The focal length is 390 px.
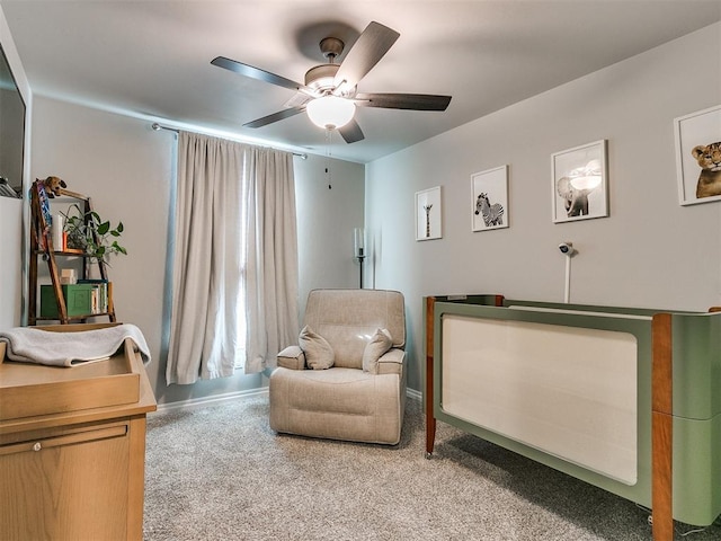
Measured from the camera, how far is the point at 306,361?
297cm

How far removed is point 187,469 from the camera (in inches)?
86.7

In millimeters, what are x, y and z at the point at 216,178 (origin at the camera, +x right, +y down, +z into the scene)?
(-1210, -774, 3275)

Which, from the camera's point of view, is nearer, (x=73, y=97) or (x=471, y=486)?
(x=471, y=486)

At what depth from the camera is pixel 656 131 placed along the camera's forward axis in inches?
80.7

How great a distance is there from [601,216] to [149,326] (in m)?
3.26

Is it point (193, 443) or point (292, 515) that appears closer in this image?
point (292, 515)

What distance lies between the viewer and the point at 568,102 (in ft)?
8.02

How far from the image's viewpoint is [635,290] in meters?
2.13

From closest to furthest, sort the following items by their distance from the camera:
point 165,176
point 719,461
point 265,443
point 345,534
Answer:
point 719,461, point 345,534, point 265,443, point 165,176

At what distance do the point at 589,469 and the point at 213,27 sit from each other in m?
2.61

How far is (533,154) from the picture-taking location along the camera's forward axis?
2645 mm

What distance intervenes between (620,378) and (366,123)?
2432 mm

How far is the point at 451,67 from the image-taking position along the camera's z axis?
2252mm

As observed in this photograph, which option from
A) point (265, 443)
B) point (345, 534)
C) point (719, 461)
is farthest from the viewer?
point (265, 443)

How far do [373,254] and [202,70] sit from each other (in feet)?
7.70

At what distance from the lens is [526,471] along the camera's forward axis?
2191 mm

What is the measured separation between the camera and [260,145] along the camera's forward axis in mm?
3578

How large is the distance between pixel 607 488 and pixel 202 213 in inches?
123

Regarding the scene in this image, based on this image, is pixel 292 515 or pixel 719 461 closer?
pixel 719 461

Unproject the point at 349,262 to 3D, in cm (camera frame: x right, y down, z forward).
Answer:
(-11, -9, 414)

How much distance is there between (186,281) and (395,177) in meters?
2.14

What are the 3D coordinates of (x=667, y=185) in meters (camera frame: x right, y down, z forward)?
(1.59, -0.44, 2.01)
